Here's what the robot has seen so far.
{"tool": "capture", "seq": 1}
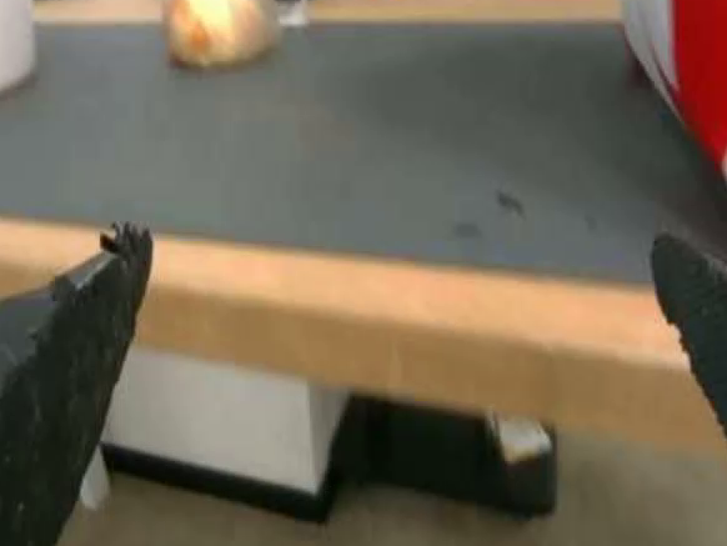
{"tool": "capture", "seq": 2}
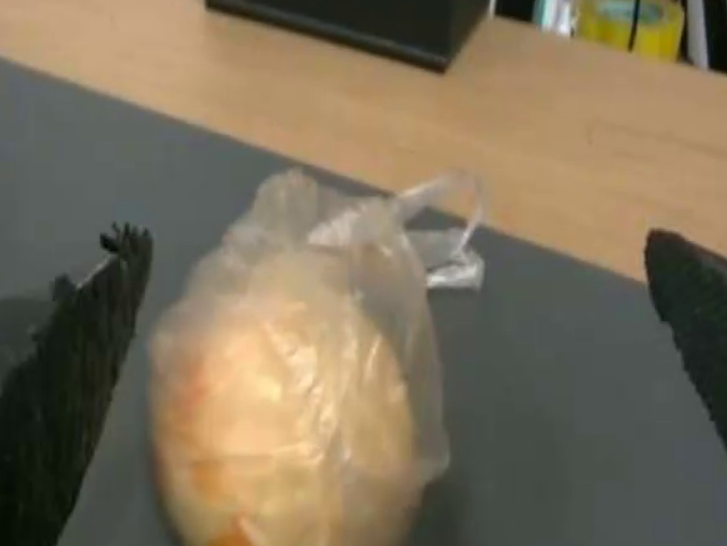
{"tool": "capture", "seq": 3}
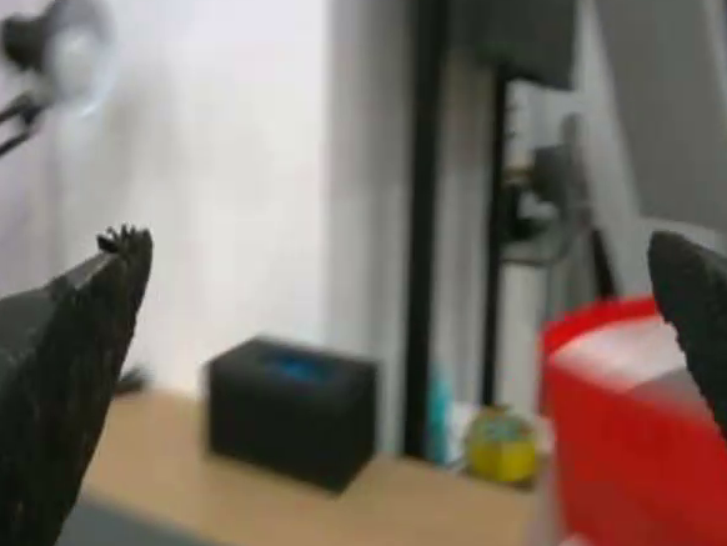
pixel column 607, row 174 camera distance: 274.2 cm.
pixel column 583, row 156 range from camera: 277.6 cm.
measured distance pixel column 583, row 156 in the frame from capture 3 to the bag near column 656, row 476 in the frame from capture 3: 282.2 cm.
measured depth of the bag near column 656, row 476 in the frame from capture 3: 14.9 cm.
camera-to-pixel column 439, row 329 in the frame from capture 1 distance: 21.2 cm.
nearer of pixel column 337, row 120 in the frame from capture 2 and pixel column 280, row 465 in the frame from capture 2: Pixel column 280, row 465 in the frame from capture 2.
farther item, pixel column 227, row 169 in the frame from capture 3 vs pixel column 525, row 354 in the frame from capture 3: Pixel column 525, row 354 in the frame from capture 3.
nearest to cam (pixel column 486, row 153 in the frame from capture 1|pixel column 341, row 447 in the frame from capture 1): Pixel column 486, row 153 in the frame from capture 1.
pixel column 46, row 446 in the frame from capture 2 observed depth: 8.6 cm.
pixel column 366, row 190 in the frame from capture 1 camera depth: 28.7 cm.
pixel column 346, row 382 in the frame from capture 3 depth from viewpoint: 75.0 cm.
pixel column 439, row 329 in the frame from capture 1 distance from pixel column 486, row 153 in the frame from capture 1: 12.5 cm.
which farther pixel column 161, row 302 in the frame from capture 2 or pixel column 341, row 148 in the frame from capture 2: Pixel column 341, row 148 in the frame from capture 2.
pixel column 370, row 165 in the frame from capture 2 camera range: 30.9 cm.
